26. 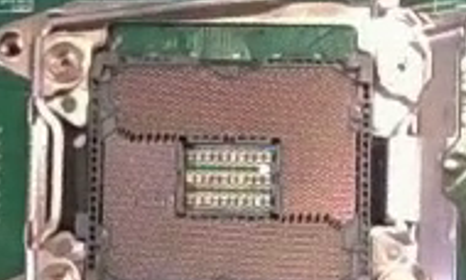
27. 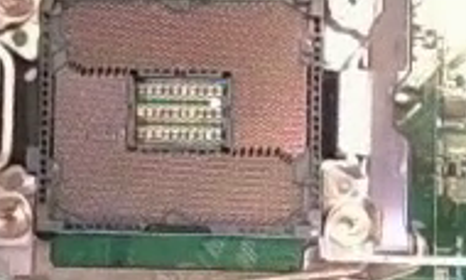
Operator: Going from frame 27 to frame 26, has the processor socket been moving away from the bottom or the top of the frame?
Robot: the top
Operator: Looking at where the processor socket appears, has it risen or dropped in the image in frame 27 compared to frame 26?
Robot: risen
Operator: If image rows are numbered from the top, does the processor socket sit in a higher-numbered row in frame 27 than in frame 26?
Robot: no
